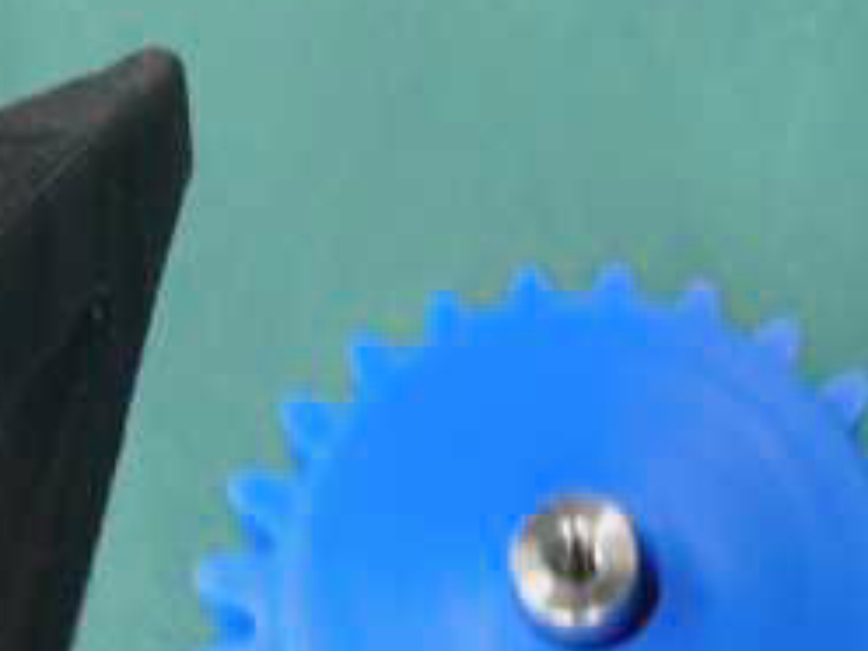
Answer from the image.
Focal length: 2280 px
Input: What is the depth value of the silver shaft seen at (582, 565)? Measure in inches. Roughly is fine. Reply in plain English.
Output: In this image, the depth of the silver shaft seen at (582, 565) is roughly 8 in.
